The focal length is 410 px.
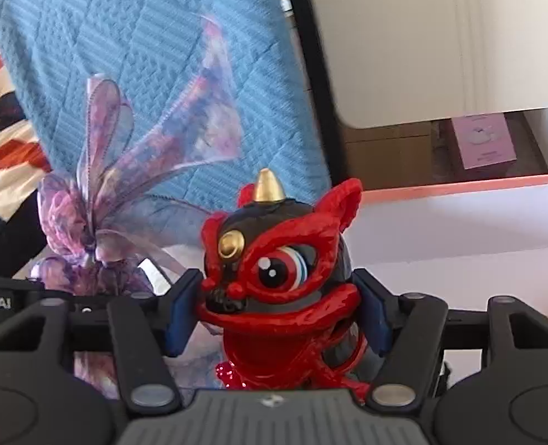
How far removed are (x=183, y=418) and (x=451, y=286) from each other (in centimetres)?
40.5

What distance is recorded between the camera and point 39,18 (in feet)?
1.14

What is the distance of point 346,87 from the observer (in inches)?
14.60

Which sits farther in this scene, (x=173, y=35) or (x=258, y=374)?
(x=173, y=35)

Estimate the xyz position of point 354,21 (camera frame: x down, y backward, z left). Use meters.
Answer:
(-0.176, -0.329, -0.071)

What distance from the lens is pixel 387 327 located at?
0.09 metres

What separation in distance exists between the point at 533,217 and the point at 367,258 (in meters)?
0.19

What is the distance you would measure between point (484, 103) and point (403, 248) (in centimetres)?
17.8

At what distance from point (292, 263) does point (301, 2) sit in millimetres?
294

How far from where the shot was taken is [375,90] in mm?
366

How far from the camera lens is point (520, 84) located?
0.33 m

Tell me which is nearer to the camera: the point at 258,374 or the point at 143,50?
the point at 258,374

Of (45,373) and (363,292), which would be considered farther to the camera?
(363,292)

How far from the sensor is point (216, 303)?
0.11m

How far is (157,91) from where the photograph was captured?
14.49 inches

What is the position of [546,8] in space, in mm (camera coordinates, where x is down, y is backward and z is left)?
(-187, -272, -244)

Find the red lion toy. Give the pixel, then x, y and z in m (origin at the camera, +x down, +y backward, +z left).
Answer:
[285,267], at (0.012, -0.112, -0.003)

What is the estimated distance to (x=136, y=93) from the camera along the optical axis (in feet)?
1.24
